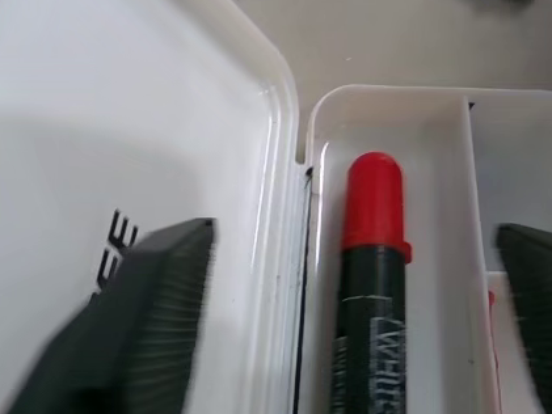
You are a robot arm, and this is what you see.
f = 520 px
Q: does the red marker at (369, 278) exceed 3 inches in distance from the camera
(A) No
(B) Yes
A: B
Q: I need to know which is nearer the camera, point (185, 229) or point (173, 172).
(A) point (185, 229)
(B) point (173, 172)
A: A
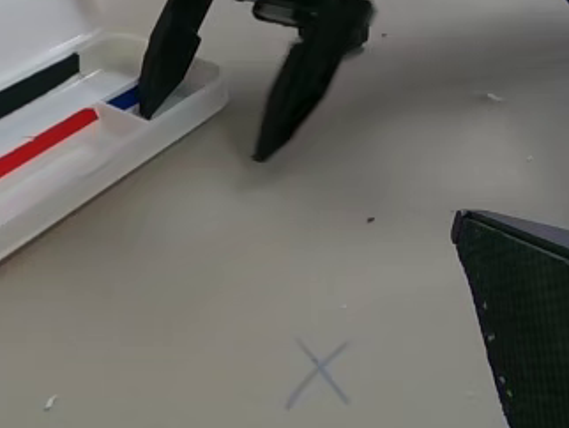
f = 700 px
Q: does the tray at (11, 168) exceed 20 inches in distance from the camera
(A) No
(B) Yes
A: A
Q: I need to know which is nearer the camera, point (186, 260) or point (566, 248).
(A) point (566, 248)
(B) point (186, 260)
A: A
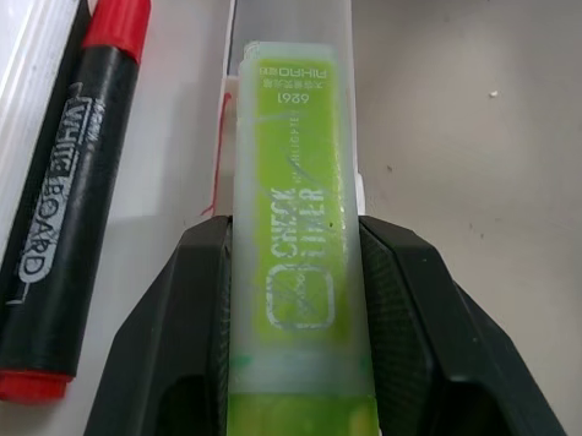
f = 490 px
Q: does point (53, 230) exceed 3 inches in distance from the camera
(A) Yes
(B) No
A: A
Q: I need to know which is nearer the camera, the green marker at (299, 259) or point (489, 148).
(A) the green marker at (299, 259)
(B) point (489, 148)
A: A
